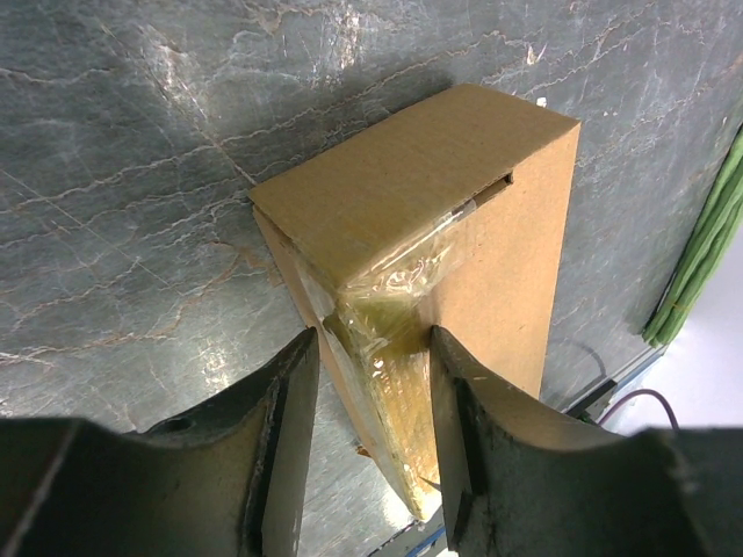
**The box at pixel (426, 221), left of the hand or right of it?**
right

